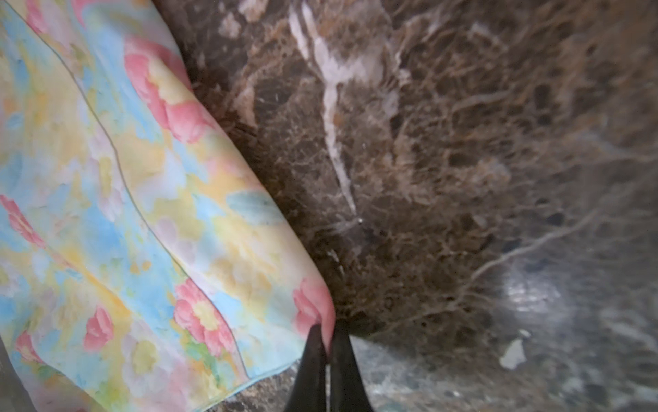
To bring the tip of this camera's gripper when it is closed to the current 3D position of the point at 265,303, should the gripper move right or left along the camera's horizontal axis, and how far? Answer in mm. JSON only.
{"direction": "left", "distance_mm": 29}

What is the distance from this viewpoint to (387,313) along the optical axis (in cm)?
9.1

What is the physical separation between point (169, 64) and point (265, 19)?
0.155 ft

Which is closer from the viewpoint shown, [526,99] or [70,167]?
[526,99]

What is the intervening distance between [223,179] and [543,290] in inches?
4.61

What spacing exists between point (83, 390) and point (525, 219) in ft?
1.005

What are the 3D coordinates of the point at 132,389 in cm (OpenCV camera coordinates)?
(-14.0, 12.3, 16.5)

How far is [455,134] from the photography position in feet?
0.228

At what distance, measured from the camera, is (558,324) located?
0.226ft

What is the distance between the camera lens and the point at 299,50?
0.273 ft

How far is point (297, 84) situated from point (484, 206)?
7.4 centimetres

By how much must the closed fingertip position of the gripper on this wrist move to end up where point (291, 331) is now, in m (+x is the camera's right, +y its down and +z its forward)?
(-0.017, 0.002, 0.008)

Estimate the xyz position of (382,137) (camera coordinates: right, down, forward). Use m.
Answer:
(0.019, -0.021, 0.078)

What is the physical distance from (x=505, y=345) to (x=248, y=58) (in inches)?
5.28

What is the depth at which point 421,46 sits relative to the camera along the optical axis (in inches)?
2.70

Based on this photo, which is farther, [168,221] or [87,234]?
[87,234]

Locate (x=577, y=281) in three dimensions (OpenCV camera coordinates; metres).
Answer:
(0.071, 0.020, 0.065)

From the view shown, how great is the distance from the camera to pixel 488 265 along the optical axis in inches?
2.88

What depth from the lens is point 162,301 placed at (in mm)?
137

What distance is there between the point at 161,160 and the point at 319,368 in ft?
0.361

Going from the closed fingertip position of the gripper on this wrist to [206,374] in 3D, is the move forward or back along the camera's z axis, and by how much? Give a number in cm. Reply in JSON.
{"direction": "forward", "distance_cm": 4.4}

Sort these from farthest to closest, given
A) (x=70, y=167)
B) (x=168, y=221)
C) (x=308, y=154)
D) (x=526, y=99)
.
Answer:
(x=70, y=167) > (x=168, y=221) > (x=308, y=154) > (x=526, y=99)

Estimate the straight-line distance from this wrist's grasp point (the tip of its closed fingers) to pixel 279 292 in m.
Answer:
0.027

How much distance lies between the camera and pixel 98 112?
122 millimetres

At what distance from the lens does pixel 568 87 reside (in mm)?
58

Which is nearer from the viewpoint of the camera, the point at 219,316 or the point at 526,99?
the point at 526,99

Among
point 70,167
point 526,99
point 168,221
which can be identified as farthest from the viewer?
point 70,167
